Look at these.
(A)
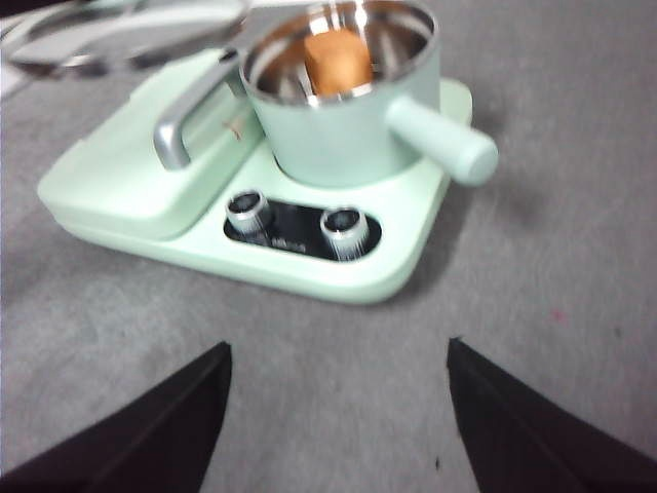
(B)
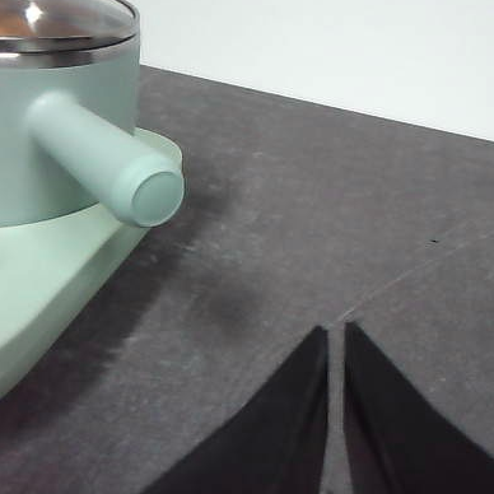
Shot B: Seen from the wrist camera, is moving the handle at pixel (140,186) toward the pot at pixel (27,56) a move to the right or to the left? left
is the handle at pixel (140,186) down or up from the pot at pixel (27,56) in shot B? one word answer down
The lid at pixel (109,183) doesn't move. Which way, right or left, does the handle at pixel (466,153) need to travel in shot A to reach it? left
